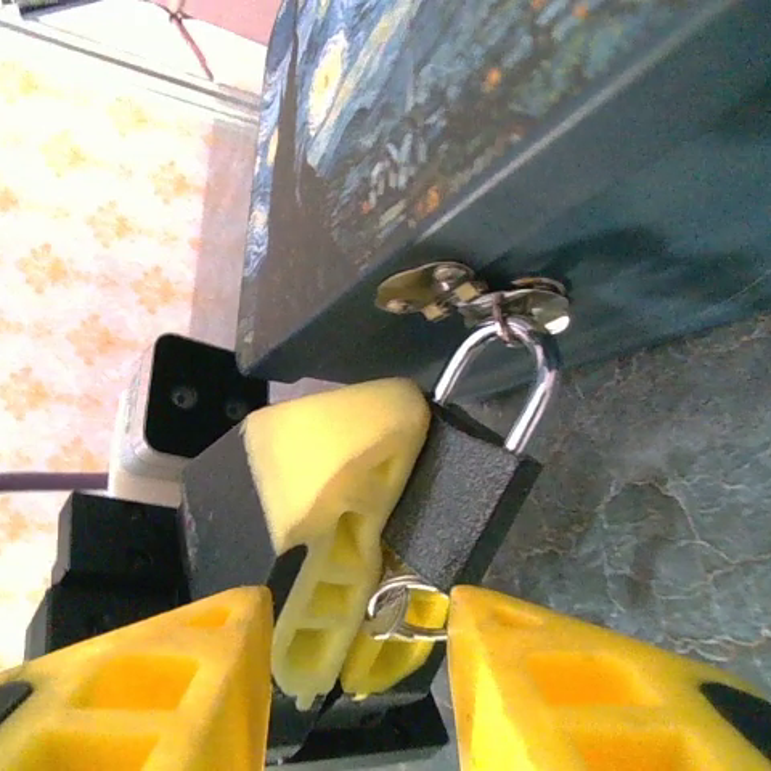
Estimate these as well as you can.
Horizontal and vertical move so the jaws point at the padlock seen at <473, 477>? In mm, please.
right by 18 millimeters, up by 13 millimeters
Tell me how much farther the gripper must advance to line up with the padlock seen at <473, 477>. In mm, please.
17 millimeters
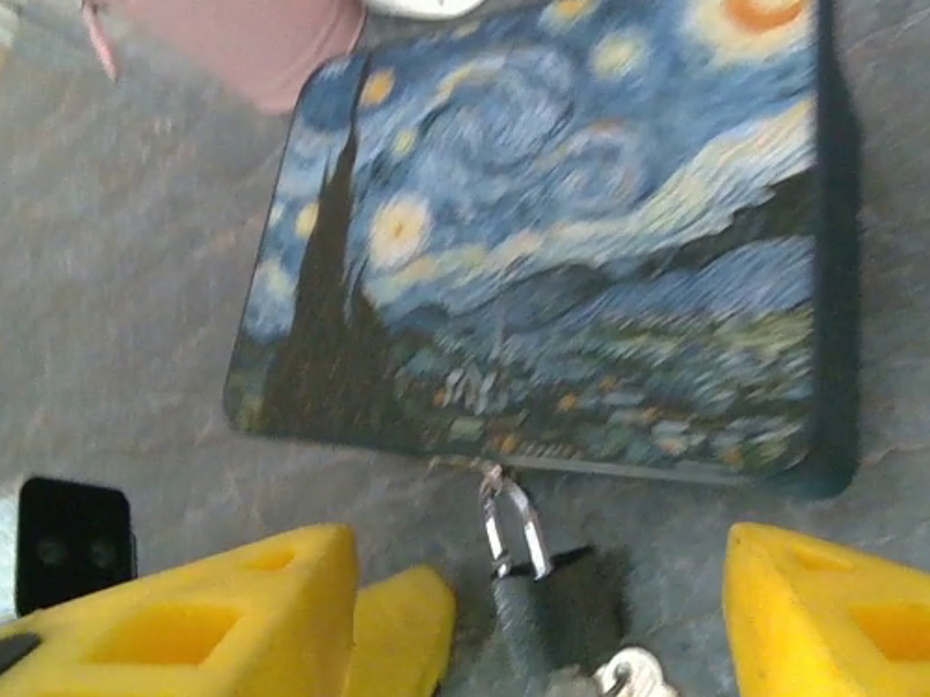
Horizontal and vertical move so the jaws point at the key seen at <646, 696>? In mm, please.
right by 29 millimeters, down by 119 millimeters
Tell me how much farther the gripper must advance to line up with the key seen at <646, 696>. In mm, please.
63 millimeters
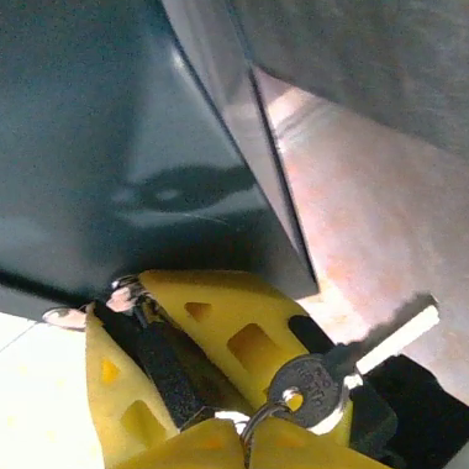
Horizontal and vertical move so the jaws point at the key seen at <322, 379>? In mm, please.
right by 15 millimeters, up by 4 millimeters
Tell me how much farther the gripper must advance to line up with the key seen at <322, 379>. In mm, please.
13 millimeters
